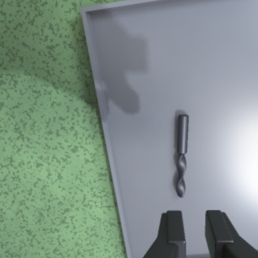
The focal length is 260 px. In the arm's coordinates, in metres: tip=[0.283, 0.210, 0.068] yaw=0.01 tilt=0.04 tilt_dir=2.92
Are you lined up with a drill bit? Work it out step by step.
Drill bit: at (182, 153)
Spot straight below the gripper: (185, 162)
Gap right in the picture ~ -0.004 m
Gap up in the picture ~ 0.011 m
Picture right, in the arm's axes = (cos(yaw), sin(yaw)) = (cos(0.01), sin(0.01)) = (1.000, 0.010)
Picture up, in the arm's axes = (-sin(yaw), cos(yaw)) = (-0.010, 1.000)
Move = gap right * picture right + gap up * picture up = -0.004 * (1.000, 0.010) + 0.011 * (-0.010, 1.000) = (-0.004, 0.011) m
Goal = tip + move = (0.283, 0.210) + (-0.004, 0.011) = (0.279, 0.221) m
Distance to move = sqrt((-0.004)**2 + 0.011**2) = 0.012 m
Lined up (within 0.02 m)? 0.012 < 0.02, so yes
